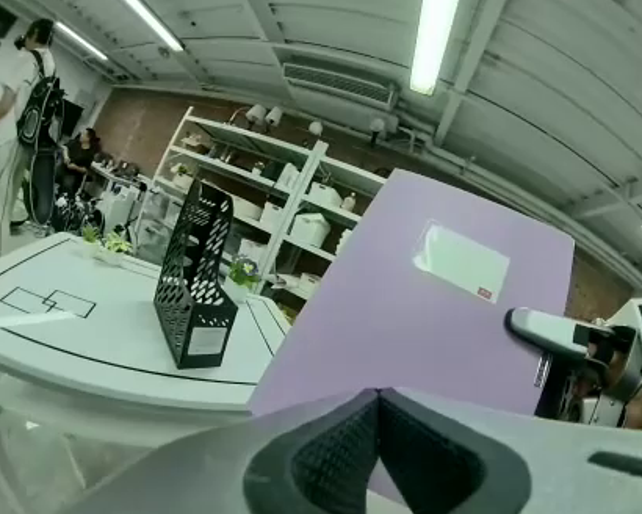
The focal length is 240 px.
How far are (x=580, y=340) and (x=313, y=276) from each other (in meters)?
2.386

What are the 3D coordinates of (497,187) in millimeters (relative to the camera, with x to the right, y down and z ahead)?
(1974, -853, 2199)

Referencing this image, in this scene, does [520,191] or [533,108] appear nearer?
[533,108]

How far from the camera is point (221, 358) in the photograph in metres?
0.448

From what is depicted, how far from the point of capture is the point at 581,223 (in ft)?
6.811

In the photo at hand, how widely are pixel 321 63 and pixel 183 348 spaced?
120.41 inches

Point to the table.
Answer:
[18, 337]

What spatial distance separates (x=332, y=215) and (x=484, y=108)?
1.855 metres

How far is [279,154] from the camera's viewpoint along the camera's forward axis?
2.842 meters

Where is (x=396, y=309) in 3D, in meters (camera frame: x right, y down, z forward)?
(0.070, 0.050, 0.210)

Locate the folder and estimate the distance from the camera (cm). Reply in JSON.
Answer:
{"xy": [409, 320], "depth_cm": 20.2}

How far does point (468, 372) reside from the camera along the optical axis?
16.3 centimetres

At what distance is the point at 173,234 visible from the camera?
1.810 feet

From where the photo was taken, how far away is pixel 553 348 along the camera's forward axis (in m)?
0.135

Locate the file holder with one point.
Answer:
[194,293]

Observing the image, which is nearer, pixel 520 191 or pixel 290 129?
pixel 520 191

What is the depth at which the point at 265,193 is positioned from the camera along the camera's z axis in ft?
10.513

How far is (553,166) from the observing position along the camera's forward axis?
176.9cm

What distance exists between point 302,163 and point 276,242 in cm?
103.9
